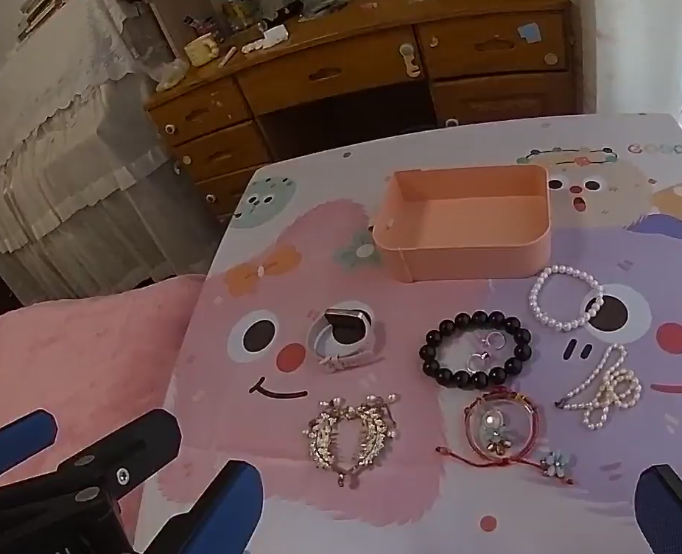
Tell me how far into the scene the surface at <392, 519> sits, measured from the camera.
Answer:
About 12.5 in.
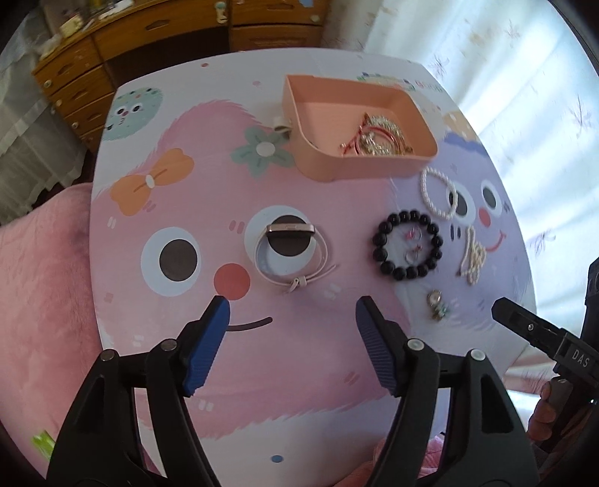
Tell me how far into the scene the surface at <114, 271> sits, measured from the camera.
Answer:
About 7.5 in.
